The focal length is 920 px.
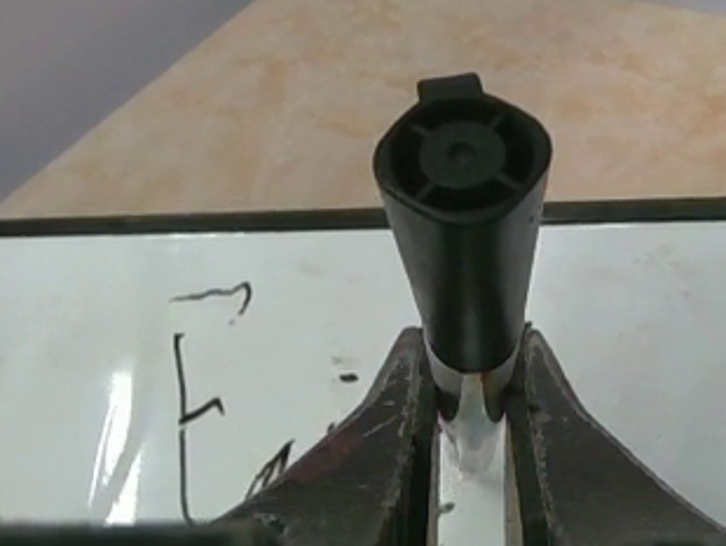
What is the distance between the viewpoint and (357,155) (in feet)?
1.903

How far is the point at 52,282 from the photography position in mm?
288

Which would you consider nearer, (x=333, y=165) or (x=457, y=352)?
(x=457, y=352)

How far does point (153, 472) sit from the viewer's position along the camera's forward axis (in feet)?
0.875

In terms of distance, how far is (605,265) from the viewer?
0.227m

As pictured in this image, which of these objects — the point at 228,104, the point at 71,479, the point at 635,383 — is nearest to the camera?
the point at 635,383

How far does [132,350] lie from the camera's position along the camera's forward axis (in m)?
0.274

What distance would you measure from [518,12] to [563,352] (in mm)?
458

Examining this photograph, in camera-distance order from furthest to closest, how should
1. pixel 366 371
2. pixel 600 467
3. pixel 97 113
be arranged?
pixel 97 113 → pixel 366 371 → pixel 600 467

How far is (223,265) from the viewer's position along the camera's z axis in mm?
268

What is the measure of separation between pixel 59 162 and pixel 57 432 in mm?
439

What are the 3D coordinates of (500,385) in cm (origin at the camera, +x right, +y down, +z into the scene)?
(1.7, 1.4, 11.4)

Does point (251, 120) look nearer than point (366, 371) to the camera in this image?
No

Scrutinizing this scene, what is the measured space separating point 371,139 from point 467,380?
1.597 feet

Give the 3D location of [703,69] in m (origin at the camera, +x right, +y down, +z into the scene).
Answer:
(0.207, -0.124, 0.532)

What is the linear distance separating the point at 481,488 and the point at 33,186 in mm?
521

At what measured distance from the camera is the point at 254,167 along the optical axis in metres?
0.605

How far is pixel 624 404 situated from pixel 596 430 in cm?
12.6

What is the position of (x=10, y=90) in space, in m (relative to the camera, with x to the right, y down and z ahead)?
(-0.254, -0.135, 0.708)

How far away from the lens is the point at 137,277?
0.909 ft

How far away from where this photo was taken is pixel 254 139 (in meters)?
0.626

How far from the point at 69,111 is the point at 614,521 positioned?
727mm

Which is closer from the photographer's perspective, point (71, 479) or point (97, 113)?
point (71, 479)
